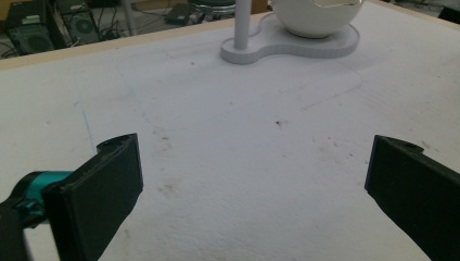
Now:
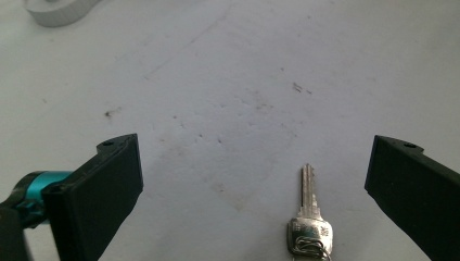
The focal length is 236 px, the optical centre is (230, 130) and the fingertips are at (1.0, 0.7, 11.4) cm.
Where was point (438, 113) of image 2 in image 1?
out of view
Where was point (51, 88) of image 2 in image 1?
[235, 97]
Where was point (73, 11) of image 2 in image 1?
[251, 57]
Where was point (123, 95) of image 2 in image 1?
[288, 114]
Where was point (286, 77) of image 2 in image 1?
[415, 136]
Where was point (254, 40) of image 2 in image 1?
[385, 106]
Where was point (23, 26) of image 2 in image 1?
[212, 58]
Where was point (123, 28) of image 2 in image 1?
[283, 75]
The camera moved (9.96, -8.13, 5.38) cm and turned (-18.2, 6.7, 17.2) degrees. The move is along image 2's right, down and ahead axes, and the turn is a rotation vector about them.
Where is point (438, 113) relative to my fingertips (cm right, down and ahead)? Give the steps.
Match in image 1: out of view, so can't triangulate
Depth by eye ≈ 16.8 cm
Right of the camera ≈ 15.0 cm
Down from the camera ≈ -1.2 cm
From the fingertips = (right, down, depth) - fingertips = (15.0, -1.2, 16.8) - (1.0, 0.7, 11.4) = (14.0, -1.9, 5.4) cm
Between the fingers? no
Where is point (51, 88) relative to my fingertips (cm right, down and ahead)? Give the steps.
Match in image 1: (235, 97)
Lens distortion: small
Corrected for the turn = (235, 97) rotated by (18.2, -6.7, -17.2) degrees = (183, 19)
Parallax in x = 183 - 51 = 132 px
Pixels from centre = 183 - 230 = -47 px
Depth = (focal length * move right - pixels from centre * move ahead) / parallax = (236 * 9.96 - (-47) * 5.38) / 132 = (2350.56 - (-252.86)) / 132 = 2603.42 / 132 = 19.7 cm
Right of the camera ≈ -15.1 cm
Down from the camera ≈ -3.5 cm
From the fingertips = (right, down, depth) - fingertips = (-15.1, -3.5, 19.7) - (1.0, 0.7, 11.4) = (-16.1, -4.2, 8.3) cm
Between the fingers? no
